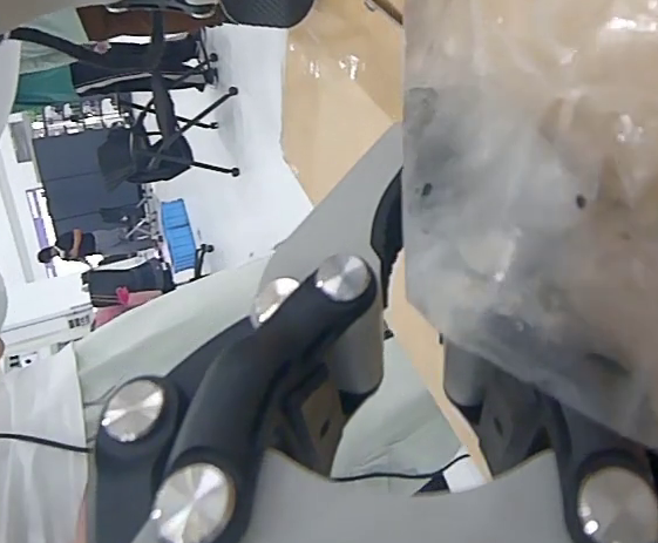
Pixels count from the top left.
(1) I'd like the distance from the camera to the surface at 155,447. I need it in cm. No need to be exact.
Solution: It's roughly 7 centimeters from the lens.
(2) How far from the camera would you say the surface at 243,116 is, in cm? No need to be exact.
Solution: 312 centimeters from the camera.
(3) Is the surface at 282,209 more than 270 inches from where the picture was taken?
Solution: no
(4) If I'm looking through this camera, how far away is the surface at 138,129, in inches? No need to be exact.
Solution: Around 137 inches.
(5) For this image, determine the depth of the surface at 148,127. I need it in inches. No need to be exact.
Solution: Roughly 141 inches.
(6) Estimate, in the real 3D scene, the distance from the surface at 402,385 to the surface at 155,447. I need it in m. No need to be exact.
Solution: Just about 0.69 meters.
